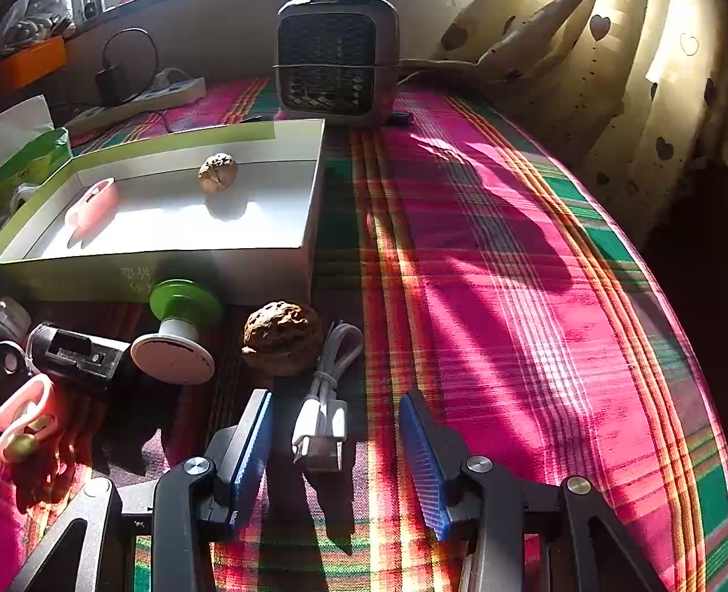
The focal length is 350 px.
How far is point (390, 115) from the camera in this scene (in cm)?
29.7

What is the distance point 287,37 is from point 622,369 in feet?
1.154

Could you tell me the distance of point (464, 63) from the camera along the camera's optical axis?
16.04 inches

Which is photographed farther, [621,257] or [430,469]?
[621,257]

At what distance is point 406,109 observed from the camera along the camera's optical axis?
1.193 feet

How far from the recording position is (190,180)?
230mm

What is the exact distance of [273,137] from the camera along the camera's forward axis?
23.1cm

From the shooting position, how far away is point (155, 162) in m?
0.232

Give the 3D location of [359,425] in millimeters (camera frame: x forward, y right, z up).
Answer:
(121, -1, -47)

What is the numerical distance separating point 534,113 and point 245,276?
708 mm

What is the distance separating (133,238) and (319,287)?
0.132 m

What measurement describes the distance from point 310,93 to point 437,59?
0.314 metres

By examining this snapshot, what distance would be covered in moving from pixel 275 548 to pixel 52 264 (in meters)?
0.169

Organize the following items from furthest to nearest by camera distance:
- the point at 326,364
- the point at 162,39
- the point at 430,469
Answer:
1. the point at 162,39
2. the point at 326,364
3. the point at 430,469

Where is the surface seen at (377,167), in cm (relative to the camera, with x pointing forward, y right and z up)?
(25.0, 1.2, 9.7)

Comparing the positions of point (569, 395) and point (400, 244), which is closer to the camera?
point (569, 395)

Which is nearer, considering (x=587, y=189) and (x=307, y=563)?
(x=307, y=563)

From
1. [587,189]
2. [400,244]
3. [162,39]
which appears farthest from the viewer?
[162,39]

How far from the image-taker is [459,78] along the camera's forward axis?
0.448m

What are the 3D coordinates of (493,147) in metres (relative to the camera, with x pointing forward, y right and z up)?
(0.301, 0.128, 0.145)

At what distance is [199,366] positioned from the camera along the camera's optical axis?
0.115 metres

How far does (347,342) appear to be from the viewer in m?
0.140

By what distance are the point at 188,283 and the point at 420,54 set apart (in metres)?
0.608
